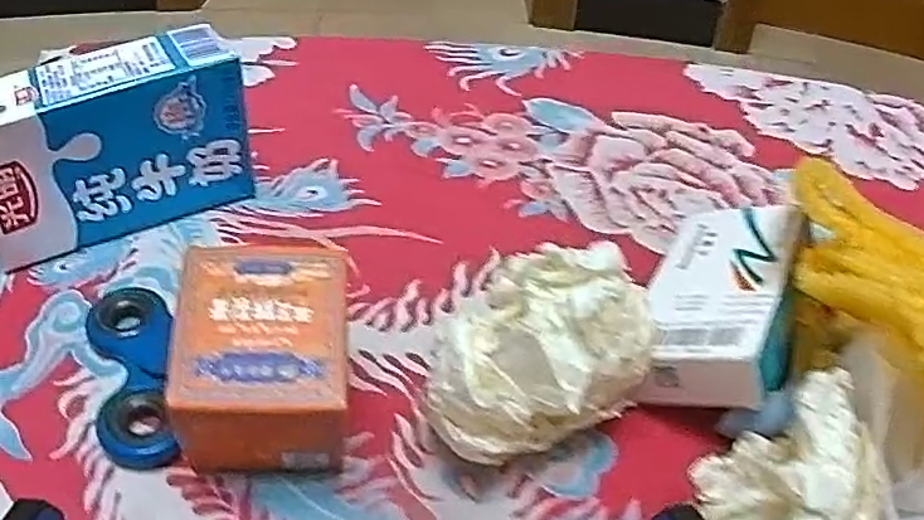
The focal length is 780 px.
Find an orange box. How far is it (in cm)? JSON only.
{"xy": [261, 319], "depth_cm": 19.3}
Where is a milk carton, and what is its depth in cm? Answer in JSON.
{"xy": [129, 136], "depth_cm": 26.9}
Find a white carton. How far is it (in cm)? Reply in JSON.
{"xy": [723, 278], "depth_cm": 23.2}
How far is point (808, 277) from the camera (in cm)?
19.0
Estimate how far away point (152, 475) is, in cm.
21.7
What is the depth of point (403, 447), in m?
0.22
